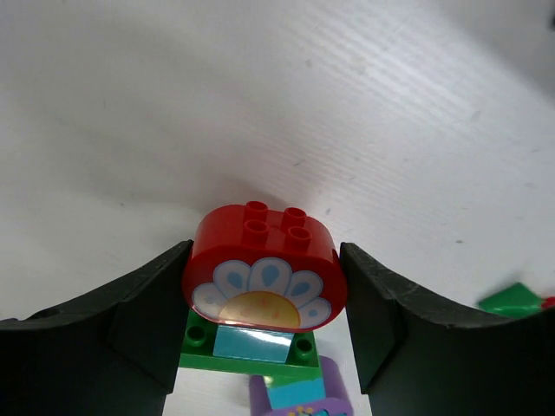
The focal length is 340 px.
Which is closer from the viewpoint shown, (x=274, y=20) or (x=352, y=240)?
(x=274, y=20)

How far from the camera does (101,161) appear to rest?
0.528ft

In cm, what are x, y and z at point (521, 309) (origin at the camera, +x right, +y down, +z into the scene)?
(15.4, 6.2, 21.4)

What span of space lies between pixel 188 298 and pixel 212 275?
15 mm

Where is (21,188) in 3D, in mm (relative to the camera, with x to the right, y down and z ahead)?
(-124, -12, 161)

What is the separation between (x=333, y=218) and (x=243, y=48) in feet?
0.320

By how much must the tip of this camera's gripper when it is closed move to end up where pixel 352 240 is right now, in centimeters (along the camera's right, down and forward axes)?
(4.8, 0.0, 4.7)

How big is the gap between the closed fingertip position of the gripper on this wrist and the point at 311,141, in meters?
0.060

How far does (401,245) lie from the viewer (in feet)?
0.664

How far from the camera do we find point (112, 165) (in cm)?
16.2

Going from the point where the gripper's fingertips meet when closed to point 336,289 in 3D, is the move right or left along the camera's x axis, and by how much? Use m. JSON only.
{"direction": "right", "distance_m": 0.027}

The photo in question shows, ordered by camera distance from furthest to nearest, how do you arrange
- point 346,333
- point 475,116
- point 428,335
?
point 346,333 → point 475,116 → point 428,335

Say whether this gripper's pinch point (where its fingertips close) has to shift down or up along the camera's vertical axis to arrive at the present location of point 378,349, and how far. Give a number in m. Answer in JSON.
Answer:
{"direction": "down", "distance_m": 0.021}

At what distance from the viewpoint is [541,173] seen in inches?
7.67

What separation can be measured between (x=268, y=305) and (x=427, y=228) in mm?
120

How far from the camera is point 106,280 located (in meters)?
0.186

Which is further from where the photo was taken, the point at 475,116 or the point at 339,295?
the point at 475,116

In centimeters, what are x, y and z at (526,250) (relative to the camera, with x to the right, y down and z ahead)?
(15.9, 2.4, 21.7)

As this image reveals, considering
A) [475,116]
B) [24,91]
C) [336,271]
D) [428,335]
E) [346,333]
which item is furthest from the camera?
[346,333]

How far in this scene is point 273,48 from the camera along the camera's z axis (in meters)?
0.151

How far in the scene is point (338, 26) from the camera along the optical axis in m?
0.151

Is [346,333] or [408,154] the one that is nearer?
[408,154]

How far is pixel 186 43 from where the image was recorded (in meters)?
0.146

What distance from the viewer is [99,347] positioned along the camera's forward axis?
70mm

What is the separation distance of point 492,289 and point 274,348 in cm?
16.6

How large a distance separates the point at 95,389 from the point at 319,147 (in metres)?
0.137
